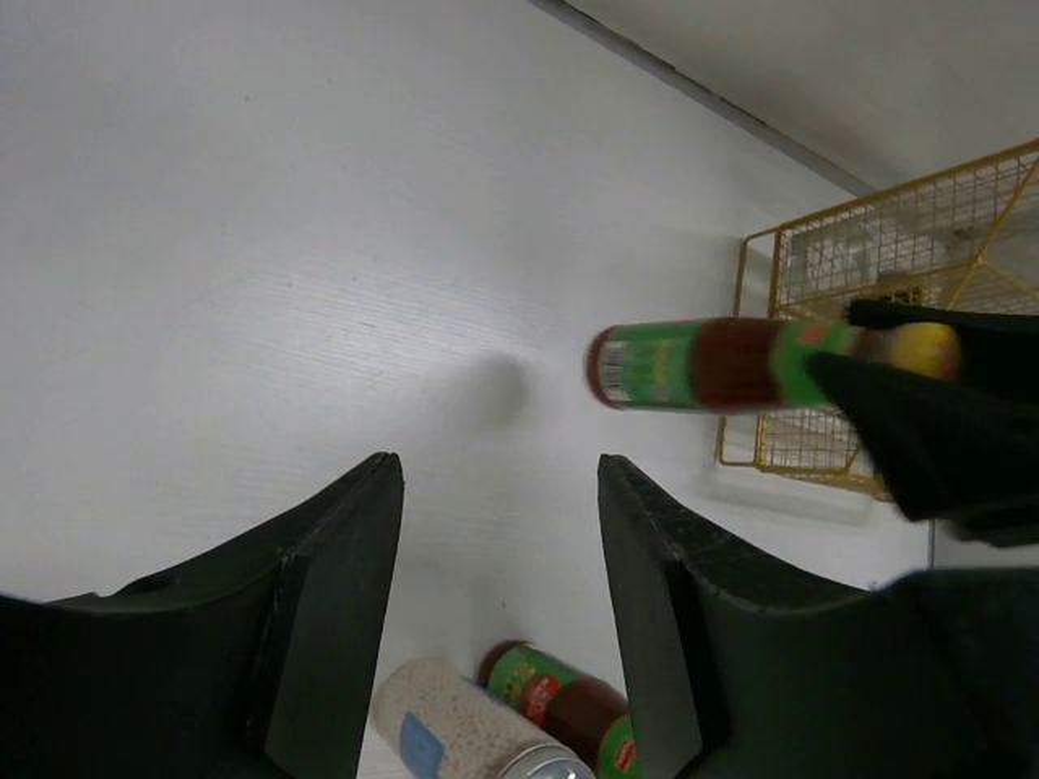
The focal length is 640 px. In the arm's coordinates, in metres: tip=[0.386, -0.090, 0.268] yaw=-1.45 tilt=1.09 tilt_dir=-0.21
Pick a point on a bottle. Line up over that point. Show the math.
Bottle: pixel (723, 365)
Going straight down, the gripper lands at: (282, 465)
Error right in the image ≈ 0.166 m
Error up in the image ≈ 0.046 m
Image right, in the arm's axes = (cos(yaw), sin(yaw)) = (cos(-1.45), sin(-1.45)) = (0.121, -0.993)
Image up, in the arm's axes = (-sin(yaw), cos(yaw)) = (0.993, 0.121)
Move = error right * image right + error up * image up = 0.166 * (0.121, -0.993) + 0.046 * (0.993, 0.121) = (0.066, -0.159) m
Goal = tip + move = (0.386, -0.090) + (0.066, -0.159) = (0.452, -0.249) m
Length of the move = sqrt(0.066^2 + (-0.159)^2) = 0.172 m
Lined up to begin with (within 0.02 m)? 0.172 >= 0.02, so no
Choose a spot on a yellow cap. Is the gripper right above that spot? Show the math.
Yellow cap: pixel (926, 348)
Going straight down, the gripper lands at: (282, 465)
Error right in the image ≈ 0.199 m
Error up in the image ≈ 0.046 m
Image right, in the arm's axes = (cos(yaw), sin(yaw)) = (cos(-1.45), sin(-1.45)) = (0.121, -0.993)
Image up, in the arm's axes = (-sin(yaw), cos(yaw)) = (0.993, 0.121)
Move = error right * image right + error up * image up = 0.199 * (0.121, -0.993) + 0.046 * (0.993, 0.121) = (0.070, -0.192) m
Goal = tip + move = (0.386, -0.090) + (0.070, -0.192) = (0.456, -0.282) m
Length of the move = sqrt(0.070^2 + (-0.192)^2) = 0.204 m
Lined up (within 0.02 m)? 0.204 >= 0.02, so no
